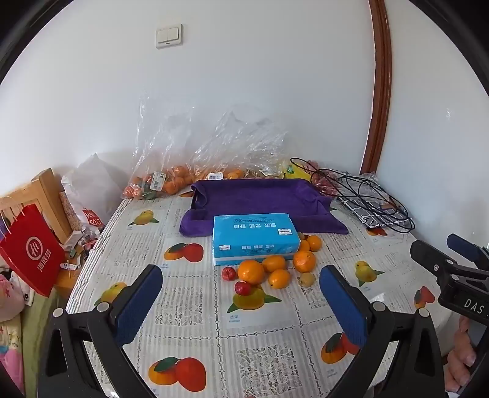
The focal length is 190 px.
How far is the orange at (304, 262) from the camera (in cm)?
33.7
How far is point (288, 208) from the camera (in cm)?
50.2
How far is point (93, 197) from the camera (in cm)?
50.0
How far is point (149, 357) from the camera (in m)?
0.191
